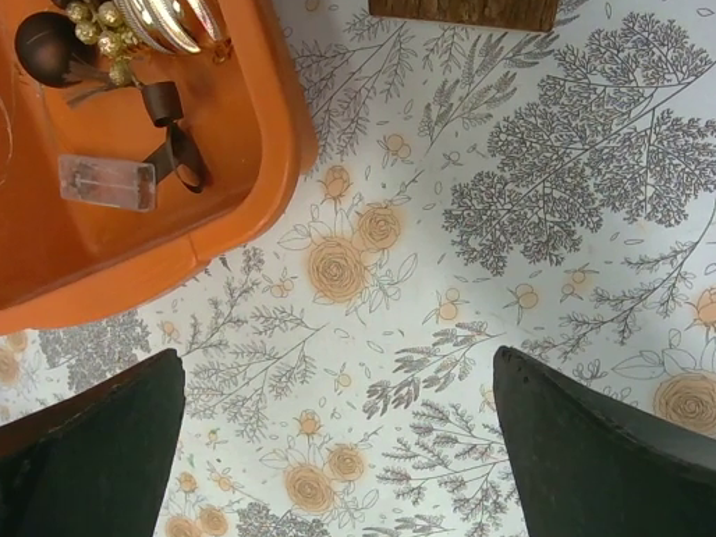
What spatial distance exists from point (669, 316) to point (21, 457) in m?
0.306

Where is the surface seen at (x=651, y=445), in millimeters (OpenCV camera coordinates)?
(43, 26, 80)

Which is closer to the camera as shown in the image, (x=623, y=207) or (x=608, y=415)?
(x=608, y=415)

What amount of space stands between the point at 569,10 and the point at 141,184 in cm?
28.6

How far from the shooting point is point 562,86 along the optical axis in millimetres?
292

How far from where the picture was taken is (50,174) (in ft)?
1.364

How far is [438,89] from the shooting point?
12.43 inches

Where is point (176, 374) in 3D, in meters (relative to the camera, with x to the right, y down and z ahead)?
(-0.048, 0.028, 0.140)

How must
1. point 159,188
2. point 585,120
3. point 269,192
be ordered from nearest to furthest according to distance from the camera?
point 269,192 → point 585,120 → point 159,188

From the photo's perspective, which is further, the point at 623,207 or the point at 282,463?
the point at 282,463

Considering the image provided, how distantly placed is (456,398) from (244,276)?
0.551 feet

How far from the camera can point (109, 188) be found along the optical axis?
0.386 meters

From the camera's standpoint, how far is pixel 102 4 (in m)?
0.338

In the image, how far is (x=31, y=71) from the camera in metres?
0.360

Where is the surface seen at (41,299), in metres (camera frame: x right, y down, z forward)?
(-0.185, 0.018, 0.311)

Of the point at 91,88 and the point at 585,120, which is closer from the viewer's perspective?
the point at 585,120

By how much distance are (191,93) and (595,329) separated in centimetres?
29.4

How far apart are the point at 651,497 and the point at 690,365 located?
262mm

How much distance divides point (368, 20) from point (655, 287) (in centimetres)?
21.9

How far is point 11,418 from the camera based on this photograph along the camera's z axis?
0.517m

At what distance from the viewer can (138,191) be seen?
37.9 centimetres

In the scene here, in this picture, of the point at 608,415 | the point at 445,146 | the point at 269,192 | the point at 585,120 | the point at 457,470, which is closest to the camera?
the point at 608,415

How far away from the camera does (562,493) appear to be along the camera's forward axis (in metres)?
0.103
